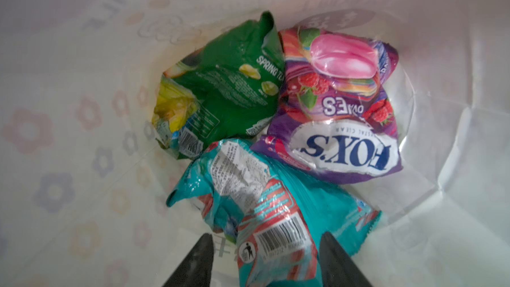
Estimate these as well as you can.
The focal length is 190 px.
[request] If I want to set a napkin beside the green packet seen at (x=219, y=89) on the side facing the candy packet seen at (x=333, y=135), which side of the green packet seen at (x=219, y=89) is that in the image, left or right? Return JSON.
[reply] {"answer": "right"}
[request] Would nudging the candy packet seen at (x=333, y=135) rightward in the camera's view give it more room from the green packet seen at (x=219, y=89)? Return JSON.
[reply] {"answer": "yes"}
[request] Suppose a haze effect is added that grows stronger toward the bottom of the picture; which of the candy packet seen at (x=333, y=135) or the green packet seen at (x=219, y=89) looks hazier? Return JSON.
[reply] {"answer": "the candy packet"}
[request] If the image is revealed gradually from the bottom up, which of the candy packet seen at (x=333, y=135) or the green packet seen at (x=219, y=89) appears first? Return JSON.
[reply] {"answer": "the candy packet"}
